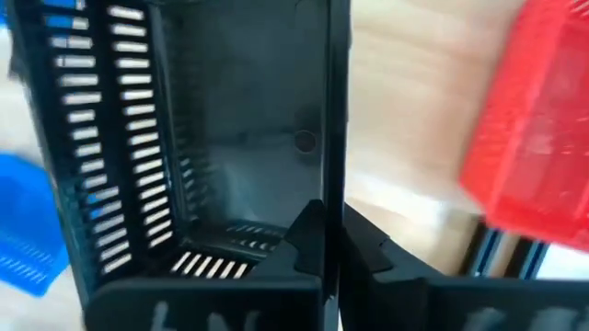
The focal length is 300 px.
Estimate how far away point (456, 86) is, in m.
0.35
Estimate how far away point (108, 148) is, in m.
0.15
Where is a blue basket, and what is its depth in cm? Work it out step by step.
Location: (33, 253)
Opposite edges: (34, 165), (34, 294)
Size in the image = 294 - 165 = 129 px
Physical size ≈ 15.0 cm
Distance from the camera = focal length × physical size / size in the image = 300 × 15.0 / 129 = 34.9 cm
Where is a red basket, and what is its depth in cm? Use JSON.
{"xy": [525, 178], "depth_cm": 33.6}
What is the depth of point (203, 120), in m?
0.17
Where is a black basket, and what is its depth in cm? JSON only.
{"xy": [187, 87], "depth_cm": 17.1}
